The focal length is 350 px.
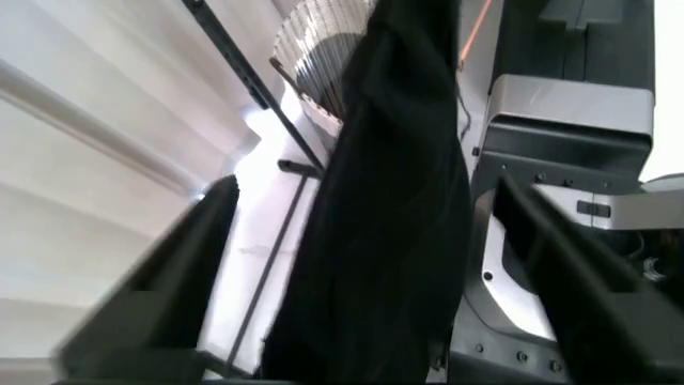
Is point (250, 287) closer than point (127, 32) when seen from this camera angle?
No

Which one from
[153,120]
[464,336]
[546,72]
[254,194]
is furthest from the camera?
[254,194]

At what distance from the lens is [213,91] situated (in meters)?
1.165

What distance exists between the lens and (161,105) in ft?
3.342

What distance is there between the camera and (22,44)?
0.712m

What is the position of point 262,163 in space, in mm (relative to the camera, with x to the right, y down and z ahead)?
(-296, -123, 1335)

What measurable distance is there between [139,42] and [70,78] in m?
0.203

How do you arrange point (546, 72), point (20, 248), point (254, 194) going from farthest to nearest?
point (254, 194)
point (20, 248)
point (546, 72)

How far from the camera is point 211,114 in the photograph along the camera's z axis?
1.178 meters

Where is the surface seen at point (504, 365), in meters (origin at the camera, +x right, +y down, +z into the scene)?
(0.137, 0.141, 0.286)

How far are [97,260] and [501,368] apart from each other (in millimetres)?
1021

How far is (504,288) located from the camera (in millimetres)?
298

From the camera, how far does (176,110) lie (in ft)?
3.495

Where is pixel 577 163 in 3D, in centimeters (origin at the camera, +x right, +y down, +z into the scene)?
(23.6, -3.2, 34.2)

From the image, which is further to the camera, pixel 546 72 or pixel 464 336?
pixel 546 72

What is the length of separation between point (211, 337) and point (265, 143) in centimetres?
71.5

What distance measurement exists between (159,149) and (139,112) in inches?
4.84

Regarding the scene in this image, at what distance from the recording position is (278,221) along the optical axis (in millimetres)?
1223

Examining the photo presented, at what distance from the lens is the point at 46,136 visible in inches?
30.79

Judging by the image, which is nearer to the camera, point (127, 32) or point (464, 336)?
point (464, 336)

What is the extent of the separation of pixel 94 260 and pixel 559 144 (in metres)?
1.075

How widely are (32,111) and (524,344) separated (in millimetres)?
998

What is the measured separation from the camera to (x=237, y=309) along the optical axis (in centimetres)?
113.1
